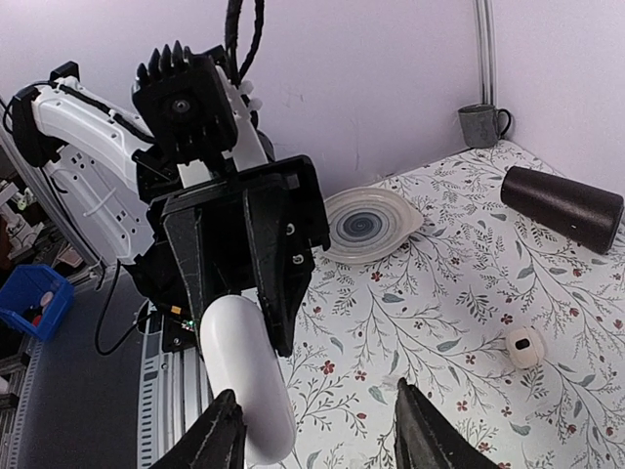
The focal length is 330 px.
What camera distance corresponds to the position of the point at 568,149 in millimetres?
509

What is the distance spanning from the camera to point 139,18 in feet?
1.447

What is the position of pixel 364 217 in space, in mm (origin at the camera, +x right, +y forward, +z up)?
(92, 598, 27)

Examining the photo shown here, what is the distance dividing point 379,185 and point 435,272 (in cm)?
25.5

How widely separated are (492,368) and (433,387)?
0.258ft

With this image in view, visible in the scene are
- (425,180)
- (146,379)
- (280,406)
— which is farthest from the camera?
(425,180)

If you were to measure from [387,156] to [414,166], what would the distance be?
84 mm

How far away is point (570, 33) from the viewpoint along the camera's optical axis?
0.380 meters

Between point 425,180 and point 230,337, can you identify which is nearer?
point 230,337

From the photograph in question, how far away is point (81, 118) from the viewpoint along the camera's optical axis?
270 millimetres

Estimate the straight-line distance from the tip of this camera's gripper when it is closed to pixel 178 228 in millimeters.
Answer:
107

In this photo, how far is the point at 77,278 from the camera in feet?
2.345

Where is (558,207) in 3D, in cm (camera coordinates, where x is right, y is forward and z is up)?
(37.9, 42.0, 3.8)

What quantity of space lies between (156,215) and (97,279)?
681 mm

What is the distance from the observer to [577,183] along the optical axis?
409 millimetres

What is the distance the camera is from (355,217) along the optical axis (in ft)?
1.984

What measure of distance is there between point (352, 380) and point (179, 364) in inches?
10.65

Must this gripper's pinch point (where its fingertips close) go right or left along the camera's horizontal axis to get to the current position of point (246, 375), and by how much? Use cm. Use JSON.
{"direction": "left", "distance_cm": 2.5}

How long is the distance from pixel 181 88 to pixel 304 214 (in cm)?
10.0

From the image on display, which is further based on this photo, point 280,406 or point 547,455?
point 547,455

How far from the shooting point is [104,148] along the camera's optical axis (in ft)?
0.909

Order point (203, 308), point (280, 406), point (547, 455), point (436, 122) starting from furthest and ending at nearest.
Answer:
point (436, 122) → point (547, 455) → point (203, 308) → point (280, 406)

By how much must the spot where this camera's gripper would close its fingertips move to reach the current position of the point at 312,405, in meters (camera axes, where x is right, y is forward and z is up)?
(-0.002, 0.282, -0.163)

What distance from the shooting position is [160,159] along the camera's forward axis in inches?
10.56

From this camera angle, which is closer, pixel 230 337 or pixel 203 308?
pixel 230 337

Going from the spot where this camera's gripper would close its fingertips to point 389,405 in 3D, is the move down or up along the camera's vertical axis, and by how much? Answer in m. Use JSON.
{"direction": "down", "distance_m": 0.152}

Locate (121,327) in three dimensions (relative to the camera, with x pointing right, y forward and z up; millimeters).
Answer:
(-371, 551, -184)
